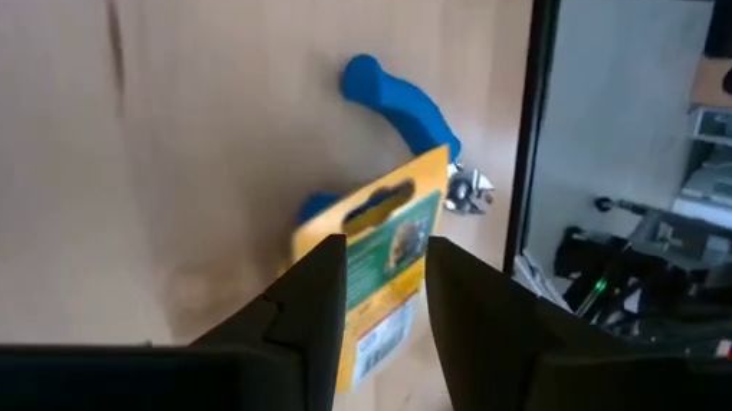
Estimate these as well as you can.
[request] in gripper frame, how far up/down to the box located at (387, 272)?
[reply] Shift 1.3 inches down.
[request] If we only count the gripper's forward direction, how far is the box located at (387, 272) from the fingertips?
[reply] That'd be 1.9 inches.
